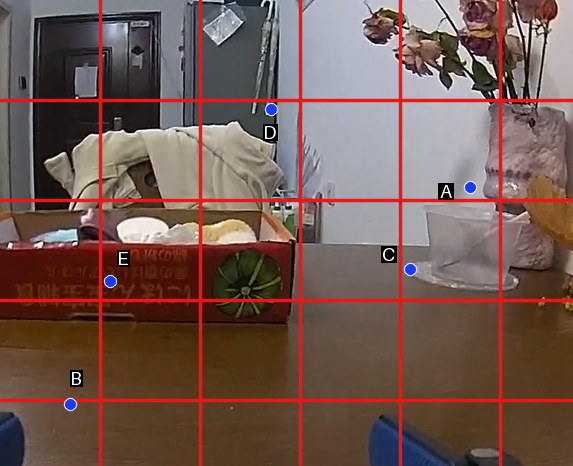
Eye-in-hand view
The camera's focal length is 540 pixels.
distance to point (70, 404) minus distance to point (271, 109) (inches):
-115.2
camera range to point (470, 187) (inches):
42.6
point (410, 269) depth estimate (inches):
26.8
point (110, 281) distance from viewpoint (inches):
17.0
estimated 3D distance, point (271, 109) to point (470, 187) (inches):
89.6
